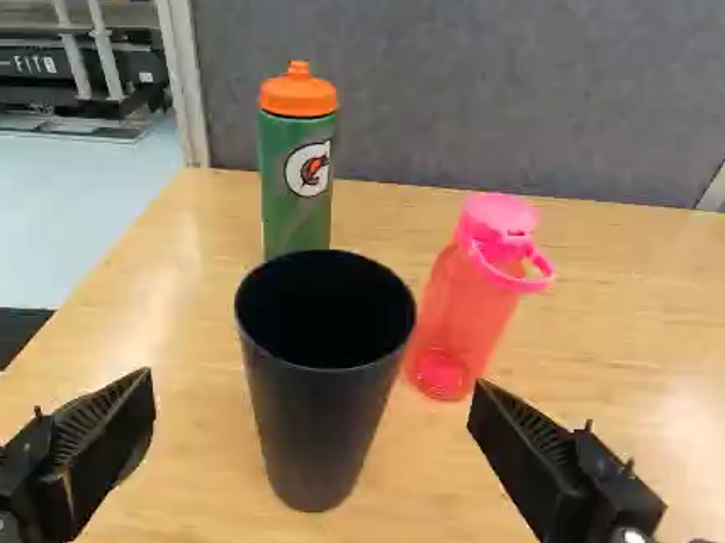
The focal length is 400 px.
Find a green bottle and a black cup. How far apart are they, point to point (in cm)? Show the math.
Green bottle: pixel (296, 207), depth: about 40.1 cm
Black cup: pixel (325, 397), depth: about 18.4 cm
Difference across the image: about 13.3 cm
Depth difference = 40.1 - 18.4 = 21.7 cm
Straight-line distance = sqrt(difference across the image^2 + depth difference^2) = sqrt(13.3^2 + 21.7^2) = 25.5 cm
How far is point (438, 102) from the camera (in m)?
0.62
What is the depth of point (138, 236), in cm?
53.8
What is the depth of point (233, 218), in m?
0.58
